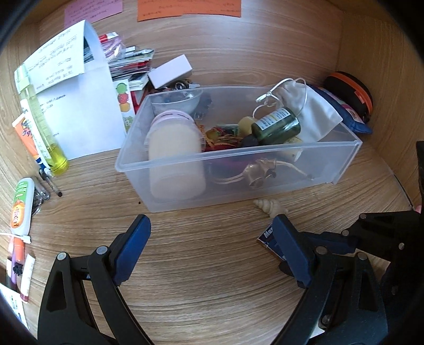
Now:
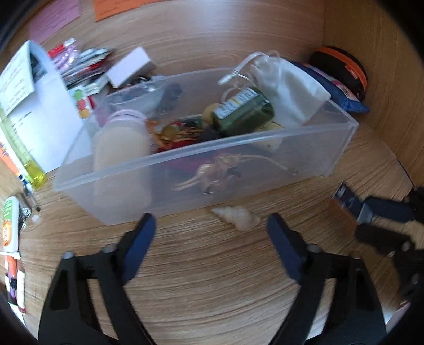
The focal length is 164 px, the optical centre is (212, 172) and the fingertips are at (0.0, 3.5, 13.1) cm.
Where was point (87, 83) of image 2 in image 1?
[131, 78]
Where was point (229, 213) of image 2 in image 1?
[266, 205]
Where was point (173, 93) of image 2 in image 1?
[205, 102]
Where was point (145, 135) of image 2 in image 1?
[198, 134]
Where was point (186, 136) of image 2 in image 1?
[224, 141]
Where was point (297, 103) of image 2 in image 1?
[316, 123]
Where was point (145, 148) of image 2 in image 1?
[198, 145]
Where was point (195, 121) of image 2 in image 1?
[233, 130]
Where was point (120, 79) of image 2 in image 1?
[162, 81]
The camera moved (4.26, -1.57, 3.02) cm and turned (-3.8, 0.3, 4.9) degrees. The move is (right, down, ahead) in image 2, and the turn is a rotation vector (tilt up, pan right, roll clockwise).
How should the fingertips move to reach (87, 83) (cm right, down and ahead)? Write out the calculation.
In image 1: (131, 78)
Lens distortion: too large to triangulate
Depth ≈ 15.6 cm
Right of the camera ≈ -17.8 cm
Down from the camera ≈ -12.8 cm
From the fingertips = (right, down, depth) - fingertips = (-17.8, -12.8, 15.6) - (0.0, 3.5, 13.1) = (-17.8, -16.3, 2.5) cm
Between the fingers? no
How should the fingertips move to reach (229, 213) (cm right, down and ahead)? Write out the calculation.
In image 1: (266, 205)
Lens distortion: too large to triangulate
Depth ≈ 12.9 cm
Right of the camera ≈ 1.4 cm
Down from the camera ≈ 3.4 cm
From the fingertips = (right, down, depth) - fingertips = (1.4, 3.4, 12.9) - (0.0, 3.5, 13.1) = (1.4, -0.1, -0.2) cm
Between the fingers? yes
